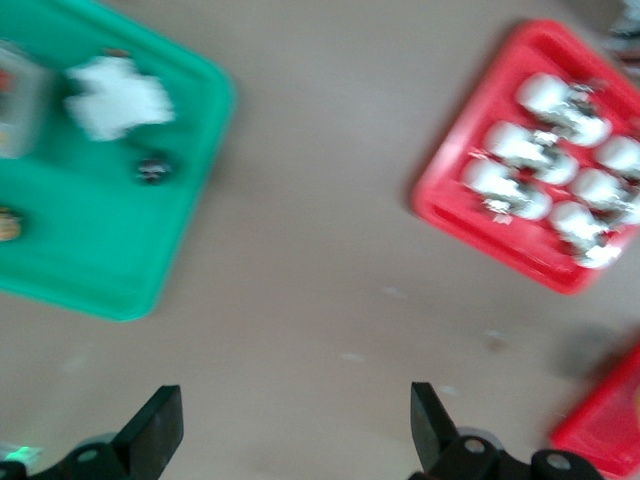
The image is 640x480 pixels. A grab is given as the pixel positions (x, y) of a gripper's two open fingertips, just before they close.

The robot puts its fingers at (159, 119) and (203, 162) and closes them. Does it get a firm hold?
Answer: No

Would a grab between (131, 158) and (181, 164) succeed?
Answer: Yes

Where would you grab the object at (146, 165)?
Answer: [[137, 149], [173, 180]]

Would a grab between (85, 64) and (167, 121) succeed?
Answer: Yes

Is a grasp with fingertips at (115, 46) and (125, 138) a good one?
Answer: Yes

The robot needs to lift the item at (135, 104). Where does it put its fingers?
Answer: [[102, 43], [136, 135]]

